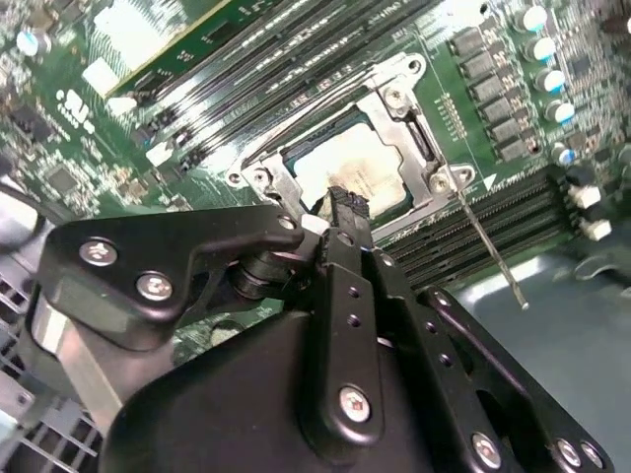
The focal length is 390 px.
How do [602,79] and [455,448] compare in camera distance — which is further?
[602,79]

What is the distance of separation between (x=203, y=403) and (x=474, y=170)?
165mm

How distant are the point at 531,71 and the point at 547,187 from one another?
0.179 ft

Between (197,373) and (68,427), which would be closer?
(197,373)

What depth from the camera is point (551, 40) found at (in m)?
0.148

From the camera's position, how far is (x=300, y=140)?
0.174 metres

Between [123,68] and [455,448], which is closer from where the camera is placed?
[455,448]

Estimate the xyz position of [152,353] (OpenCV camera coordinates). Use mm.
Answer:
(-29, 21, 69)

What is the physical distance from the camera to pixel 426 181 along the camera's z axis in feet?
0.599

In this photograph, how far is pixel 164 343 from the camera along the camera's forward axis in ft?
0.234

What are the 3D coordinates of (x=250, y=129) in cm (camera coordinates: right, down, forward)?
(-2.8, -4.7, 17.5)

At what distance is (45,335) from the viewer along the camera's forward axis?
0.070m

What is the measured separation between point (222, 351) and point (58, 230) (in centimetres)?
3.6

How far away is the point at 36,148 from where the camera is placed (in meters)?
0.183

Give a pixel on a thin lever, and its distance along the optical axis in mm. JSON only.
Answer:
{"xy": [500, 261], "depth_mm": 204}

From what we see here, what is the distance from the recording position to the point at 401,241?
7.93 inches

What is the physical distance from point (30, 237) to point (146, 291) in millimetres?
202

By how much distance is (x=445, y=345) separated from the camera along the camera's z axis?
90mm
